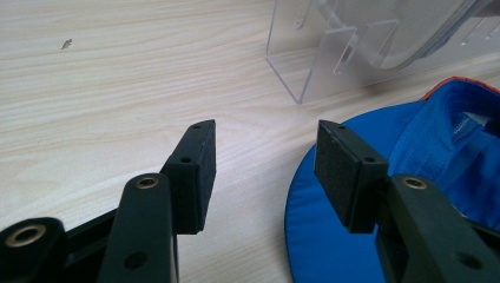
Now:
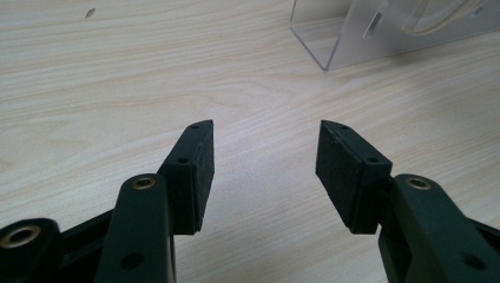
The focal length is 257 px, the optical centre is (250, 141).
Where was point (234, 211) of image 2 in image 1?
[203, 253]
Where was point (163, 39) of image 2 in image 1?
[139, 71]
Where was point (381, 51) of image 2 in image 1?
[352, 83]
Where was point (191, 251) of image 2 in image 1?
out of view
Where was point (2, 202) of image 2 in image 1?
out of view
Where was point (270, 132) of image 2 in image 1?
[243, 168]
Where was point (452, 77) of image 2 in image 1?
hidden
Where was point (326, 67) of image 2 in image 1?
[299, 100]
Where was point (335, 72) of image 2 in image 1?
[308, 104]
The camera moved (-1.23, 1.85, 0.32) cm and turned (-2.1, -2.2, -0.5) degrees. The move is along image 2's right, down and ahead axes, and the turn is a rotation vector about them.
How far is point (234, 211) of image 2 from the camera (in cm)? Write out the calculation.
In image 1: (203, 253)
Lens distortion: small
With the camera's turn undone = (203, 253) rotated by (2.1, 2.2, 0.5) degrees = (213, 241)
Shift in y = 241 - 211 = 30 px
Pixels from centre = 241 - 141 = 100 px
Depth = (focal length × move down - pixels from centre × move ahead) / shift = (257 × 1.85 - 100 × 0.32) / 30 = (475.45 - 32) / 30 = 443.45 / 30 = 14.8 cm
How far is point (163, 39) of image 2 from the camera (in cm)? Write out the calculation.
In image 1: (139, 71)
Lens distortion: small
With the camera's turn undone = (139, 71) rotated by (2.1, 2.2, 0.5) degrees = (150, 61)
Shift in y = 61 - 39 = 22 px
Pixels from centre = 61 - 141 = -80 px
Depth = (focal length × move down - pixels from centre × move ahead) / shift = (257 × 1.85 - (-80) × 0.32) / 22 = (475.45 - (-25.6)) / 22 = 501.05 / 22 = 22.8 cm
